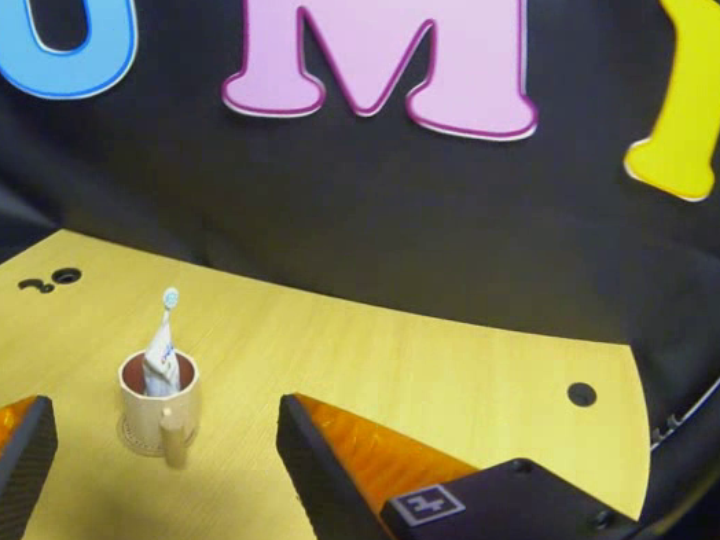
The z-distance from the camera to the coaster at pixel <139, 448> is 390 mm.
The distance of the coaster at pixel <139, 448> from the point at <41, 293> is about 395 mm.
The distance of the point at <345, 228> from the point at <11, 450> is about 526 mm.
Looking at the point at <41, 293> and the point at <335, 62>, the one further back is the point at <41, 293>.
From the look of it, the point at <327, 450> is 120 mm from the camera.
Going straight from the point at <327, 450> to the point at <204, 524> covers 316 mm.
The distance between the camera and the point at <11, 450> comes out to 83 mm.
